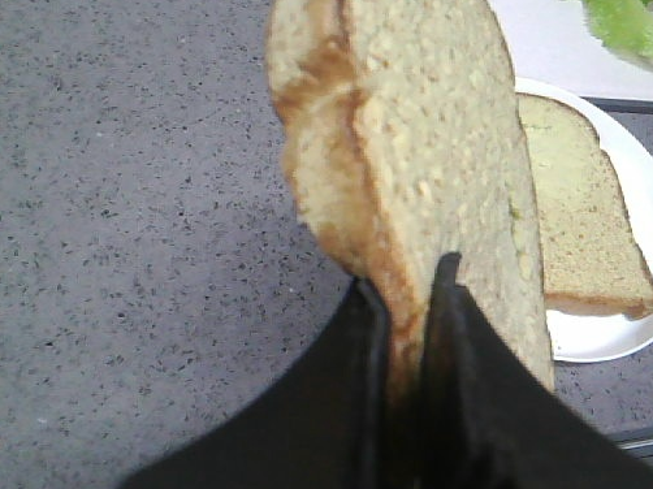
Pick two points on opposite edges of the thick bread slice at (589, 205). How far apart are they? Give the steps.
Physical size ≈ 12.5 cm
Endpoints: (577, 111), (604, 314)
Size in pixels = sqrt((604 - 577)^2 + (314 - 111)^2) = 205 px
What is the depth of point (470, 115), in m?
0.15
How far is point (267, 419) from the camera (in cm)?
7.1
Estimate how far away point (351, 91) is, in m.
0.11
